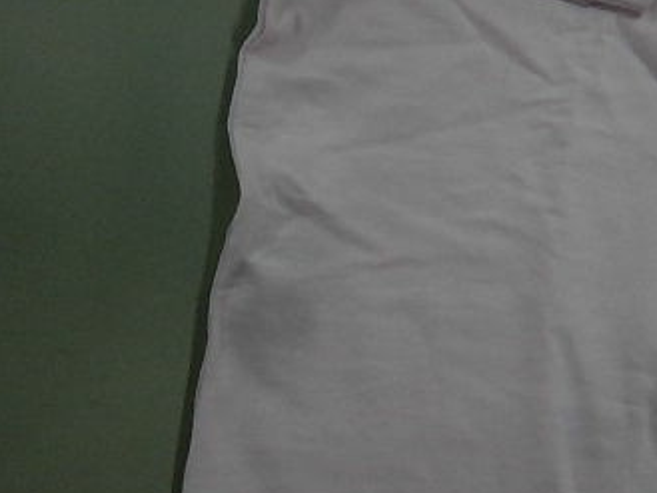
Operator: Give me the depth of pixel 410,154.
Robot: about 11 inches
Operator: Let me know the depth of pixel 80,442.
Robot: about 10 inches
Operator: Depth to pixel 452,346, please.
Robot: about 11 inches
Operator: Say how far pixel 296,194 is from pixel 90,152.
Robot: about 2 inches
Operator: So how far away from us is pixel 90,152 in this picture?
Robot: about 10 inches
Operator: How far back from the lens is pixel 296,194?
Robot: about 10 inches
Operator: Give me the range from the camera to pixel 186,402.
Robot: about 10 inches
